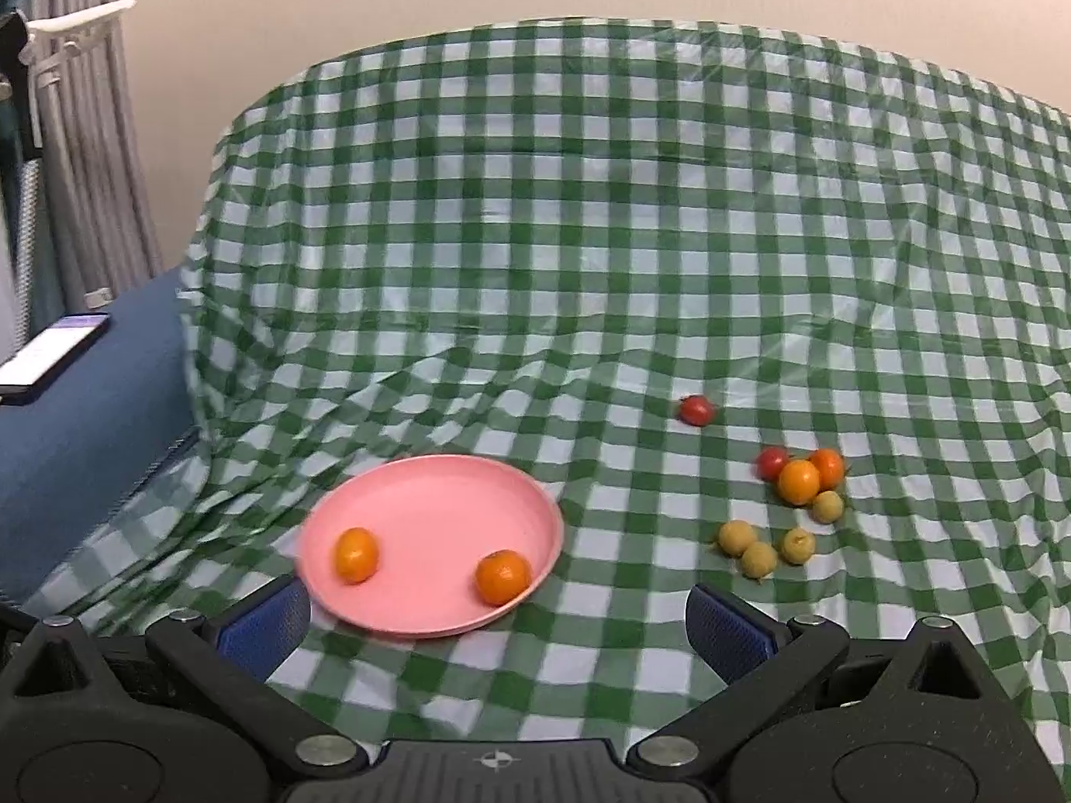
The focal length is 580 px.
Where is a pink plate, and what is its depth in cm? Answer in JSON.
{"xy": [437, 513], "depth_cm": 47.6}
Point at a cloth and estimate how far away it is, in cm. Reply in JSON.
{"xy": [502, 239], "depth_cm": 69.2}
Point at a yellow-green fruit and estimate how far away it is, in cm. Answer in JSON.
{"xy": [735, 534], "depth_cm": 41.0}
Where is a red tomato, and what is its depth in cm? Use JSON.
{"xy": [774, 456], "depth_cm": 48.1}
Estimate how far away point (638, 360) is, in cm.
62.4
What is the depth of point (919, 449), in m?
0.478
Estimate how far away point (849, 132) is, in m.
0.572
